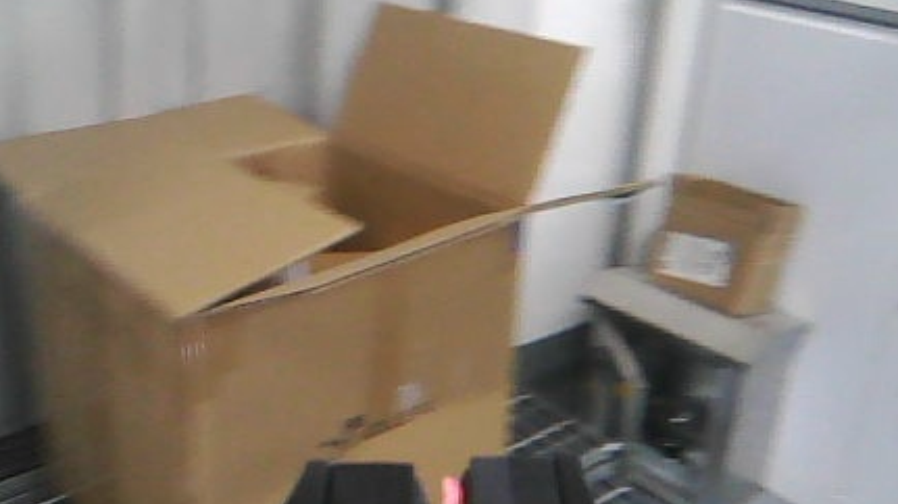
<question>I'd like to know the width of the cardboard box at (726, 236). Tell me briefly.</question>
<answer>The cardboard box at (726, 236): about 0.20 meters.</answer>
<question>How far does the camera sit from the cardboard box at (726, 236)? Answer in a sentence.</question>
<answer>The cardboard box at (726, 236) sits about 1.69 meters away.</answer>
